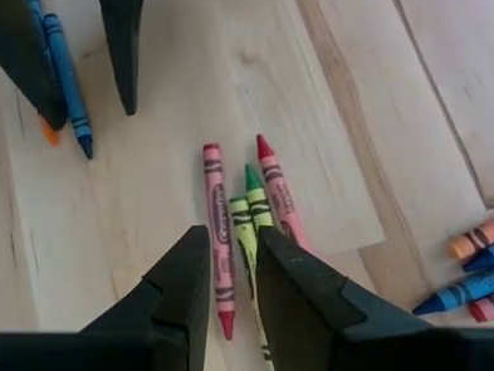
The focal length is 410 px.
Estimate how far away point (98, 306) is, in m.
0.20
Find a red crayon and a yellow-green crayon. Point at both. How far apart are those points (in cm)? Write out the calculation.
Red crayon: at (213, 162), depth ≈ 19.9 cm
Yellow-green crayon: at (238, 205), depth ≈ 19.2 cm
Offset across the image ≈ 2.3 cm
Depth offset = 19.9 − 19.2 = 0.7 cm
Total distance = √(offset across the image² + depth offset²) = √(2.3² + 0.7²) = 2.4 cm
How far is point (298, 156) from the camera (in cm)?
19.7
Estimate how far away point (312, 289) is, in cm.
7.1
